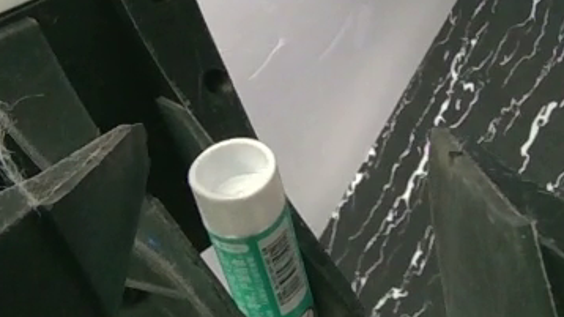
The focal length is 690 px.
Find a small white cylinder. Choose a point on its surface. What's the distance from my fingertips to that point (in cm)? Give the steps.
Where the fingertips would meet: at (283, 141), depth ≈ 14.9 cm
Small white cylinder: at (232, 172), depth ≈ 15.2 cm
Ahead = object depth - fingertip depth = 15.2 - 14.9 = 0.3 cm
Right of the fingertips ≈ -1.2 cm
Down from the fingertips ≈ 0.7 cm
Total distance = √(ahead² + right² + down²) = √(0.3² + (-1.2)² + 0.7²) = 1.4 cm
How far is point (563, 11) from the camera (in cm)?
60.2
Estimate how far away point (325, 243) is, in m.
0.772
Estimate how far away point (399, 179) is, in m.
0.704
